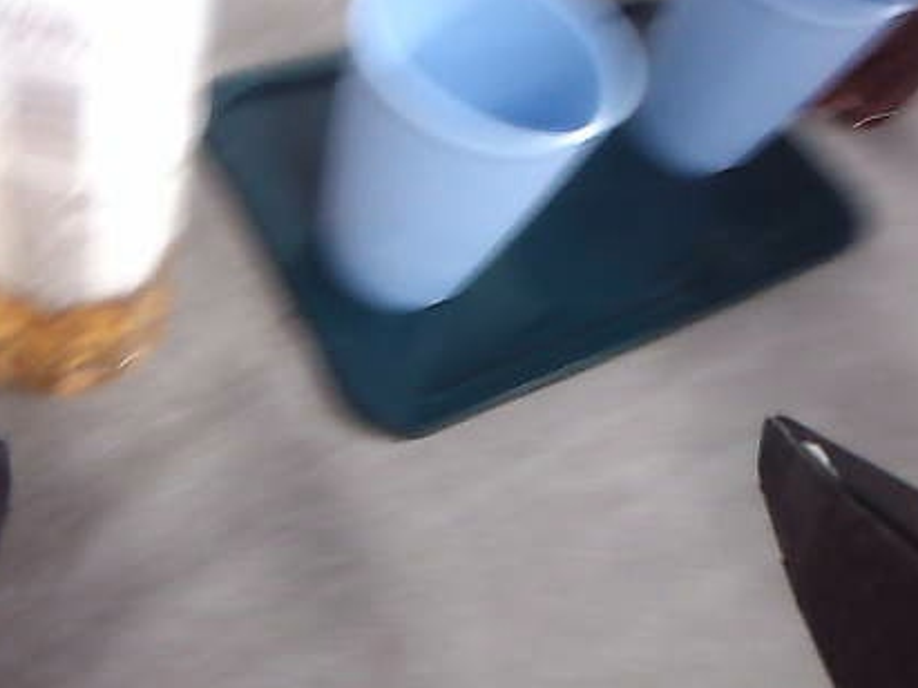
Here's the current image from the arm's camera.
How far must the fingertips go to be at the pale tea bottle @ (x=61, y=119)? In cm, please.
Answer:
12.0cm in a straight line.
